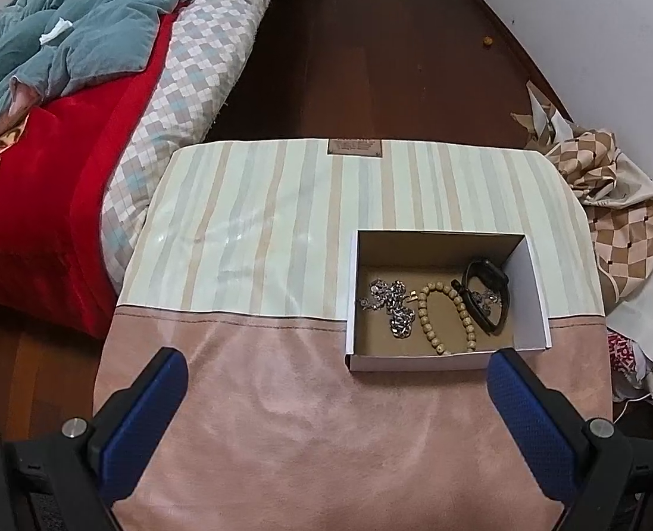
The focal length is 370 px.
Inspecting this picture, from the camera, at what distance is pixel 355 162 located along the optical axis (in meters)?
0.469

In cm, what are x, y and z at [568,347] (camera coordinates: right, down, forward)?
(26.7, 9.6, 33.5)

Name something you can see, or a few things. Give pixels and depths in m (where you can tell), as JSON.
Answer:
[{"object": "silver chain", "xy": [391, 304]}, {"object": "wooden bead bracelet", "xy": [436, 320]}, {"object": "open white cardboard box", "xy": [535, 285], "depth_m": 0.302}, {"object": "black band", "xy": [486, 294]}]

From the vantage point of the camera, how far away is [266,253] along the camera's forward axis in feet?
1.352

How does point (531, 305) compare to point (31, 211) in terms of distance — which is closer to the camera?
point (531, 305)

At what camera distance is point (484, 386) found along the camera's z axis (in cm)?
32.8

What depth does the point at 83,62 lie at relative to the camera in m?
0.525

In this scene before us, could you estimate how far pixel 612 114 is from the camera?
0.792 m

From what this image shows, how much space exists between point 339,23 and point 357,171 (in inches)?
59.78

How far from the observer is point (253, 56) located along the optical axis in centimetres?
140.1

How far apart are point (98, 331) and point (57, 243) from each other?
218 mm

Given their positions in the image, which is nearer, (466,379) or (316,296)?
(466,379)

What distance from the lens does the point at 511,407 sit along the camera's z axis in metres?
0.092

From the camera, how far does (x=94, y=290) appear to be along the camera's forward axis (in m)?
0.466

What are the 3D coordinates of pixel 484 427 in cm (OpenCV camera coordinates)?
(15.3, 16.1, 30.9)

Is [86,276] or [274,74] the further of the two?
[274,74]

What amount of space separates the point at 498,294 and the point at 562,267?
0.102 meters

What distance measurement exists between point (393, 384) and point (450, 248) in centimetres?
14.6
